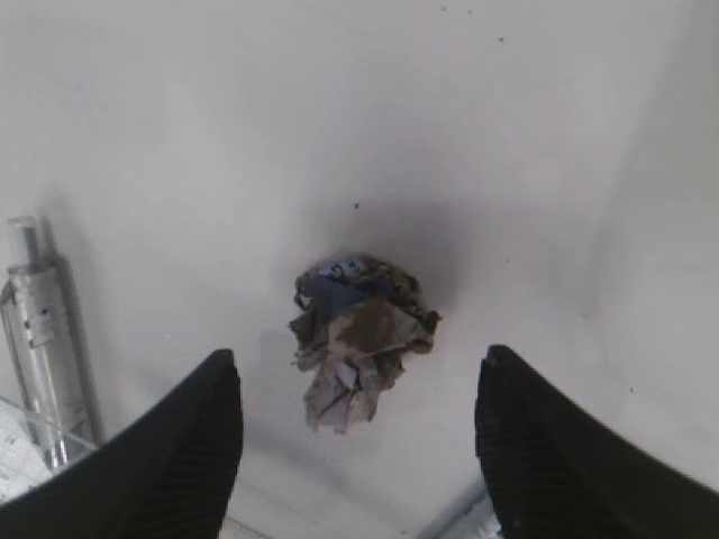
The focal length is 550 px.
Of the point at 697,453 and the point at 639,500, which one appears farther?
the point at 697,453

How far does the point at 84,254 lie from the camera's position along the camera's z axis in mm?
140

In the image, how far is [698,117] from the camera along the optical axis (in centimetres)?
13.5

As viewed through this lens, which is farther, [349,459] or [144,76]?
[349,459]

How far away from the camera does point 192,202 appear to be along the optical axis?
0.14 meters

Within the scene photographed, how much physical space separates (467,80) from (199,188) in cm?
7.0

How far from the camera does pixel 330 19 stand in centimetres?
12.9

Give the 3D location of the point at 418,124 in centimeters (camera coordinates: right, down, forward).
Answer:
(1.4, -3.0, 13.4)

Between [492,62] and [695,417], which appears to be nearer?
[492,62]

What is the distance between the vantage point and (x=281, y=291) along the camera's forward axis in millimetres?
143

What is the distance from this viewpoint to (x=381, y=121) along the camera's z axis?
0.440 ft

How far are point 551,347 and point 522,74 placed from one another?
0.232ft

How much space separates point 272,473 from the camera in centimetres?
15.5

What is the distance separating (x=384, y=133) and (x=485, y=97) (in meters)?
0.03

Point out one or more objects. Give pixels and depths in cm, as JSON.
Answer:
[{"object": "crumpled paper", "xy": [360, 338], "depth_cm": 12.3}]

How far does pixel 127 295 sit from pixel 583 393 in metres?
0.12

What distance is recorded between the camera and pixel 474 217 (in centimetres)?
14.0

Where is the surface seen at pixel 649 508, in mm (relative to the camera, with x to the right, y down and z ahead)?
(33, 30, 64)
